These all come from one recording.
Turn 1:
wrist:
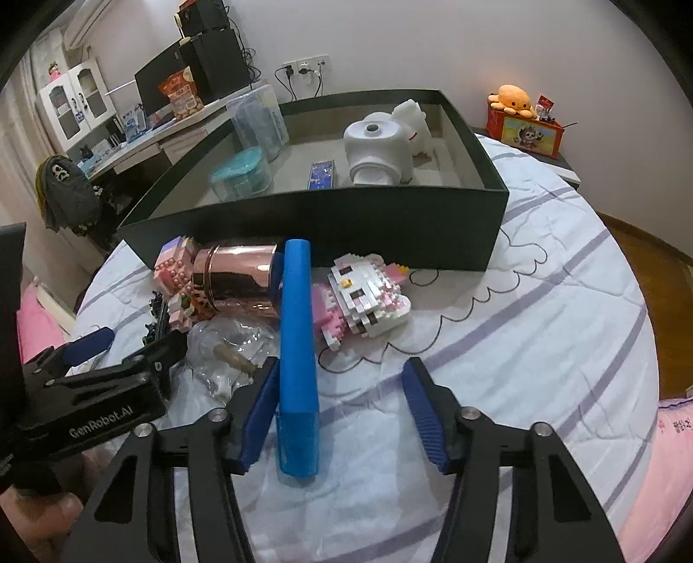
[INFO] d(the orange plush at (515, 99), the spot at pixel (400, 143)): 40.8 inches
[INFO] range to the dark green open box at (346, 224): 5.2 inches
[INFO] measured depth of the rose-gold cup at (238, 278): 4.9 inches
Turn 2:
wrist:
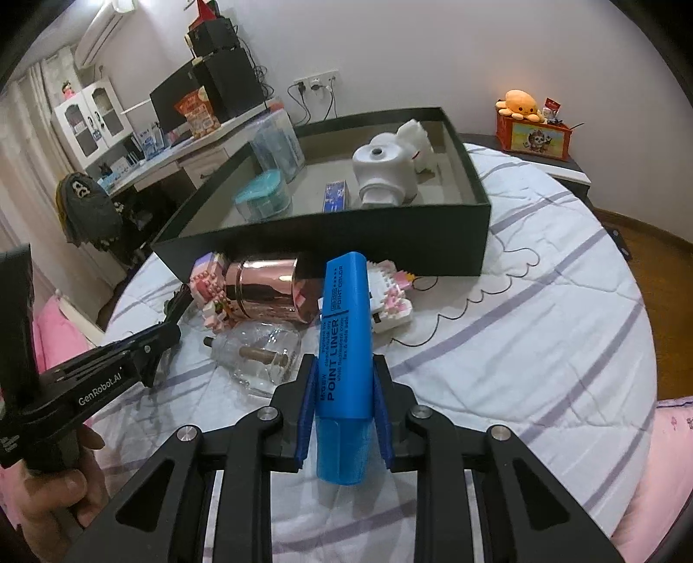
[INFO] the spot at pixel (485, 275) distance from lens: 6.2 inches
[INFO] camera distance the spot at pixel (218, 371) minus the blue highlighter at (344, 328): 2.2 inches
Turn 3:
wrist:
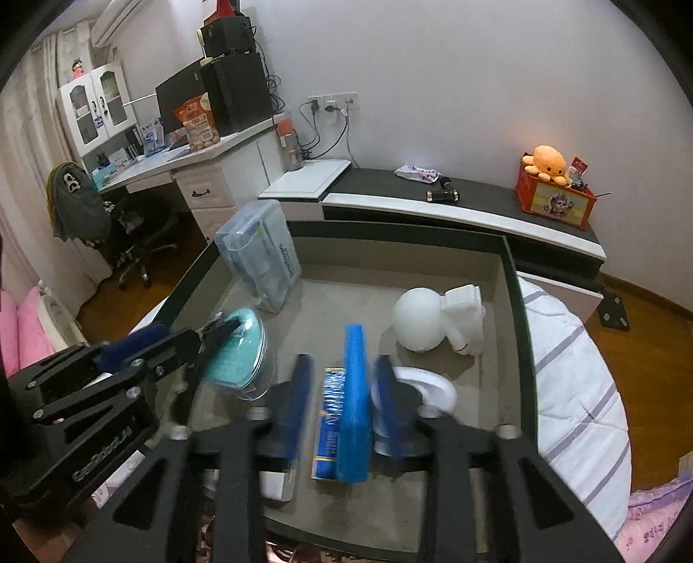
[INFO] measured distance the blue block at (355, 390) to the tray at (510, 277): 5.5 inches
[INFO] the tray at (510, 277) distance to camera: 6.8 inches
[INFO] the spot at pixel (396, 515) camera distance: 4.8 inches
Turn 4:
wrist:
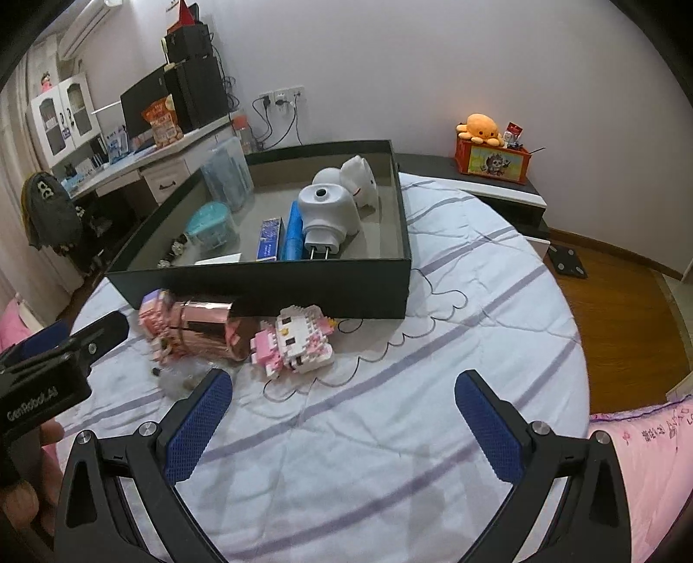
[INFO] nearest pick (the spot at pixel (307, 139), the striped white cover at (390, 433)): the striped white cover at (390, 433)
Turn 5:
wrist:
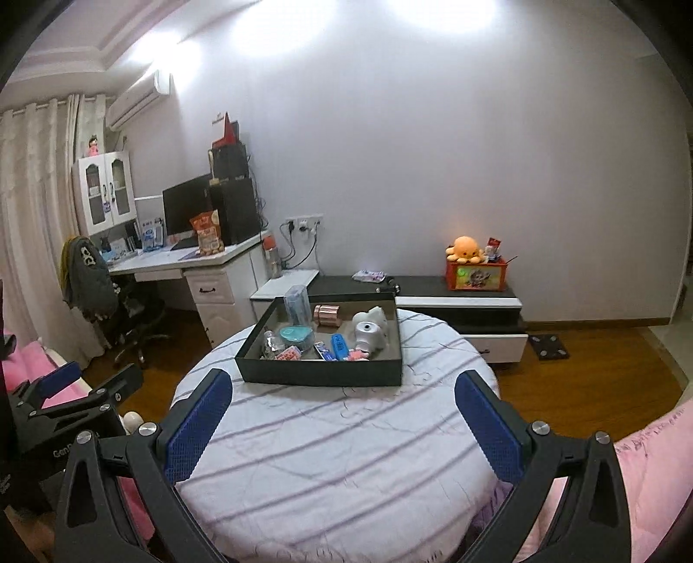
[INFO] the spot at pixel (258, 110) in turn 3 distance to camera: 37.4 inches
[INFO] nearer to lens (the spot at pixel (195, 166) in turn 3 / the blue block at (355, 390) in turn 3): the blue block at (355, 390) in turn 3
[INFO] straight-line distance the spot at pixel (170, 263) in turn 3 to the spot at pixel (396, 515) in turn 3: 77.3 inches
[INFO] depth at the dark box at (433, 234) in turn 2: 5.6 inches
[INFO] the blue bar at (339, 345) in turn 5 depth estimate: 19.3 inches
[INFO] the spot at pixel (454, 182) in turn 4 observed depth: 36.9 inches
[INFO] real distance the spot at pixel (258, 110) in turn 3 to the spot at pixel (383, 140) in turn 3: 23.1 inches
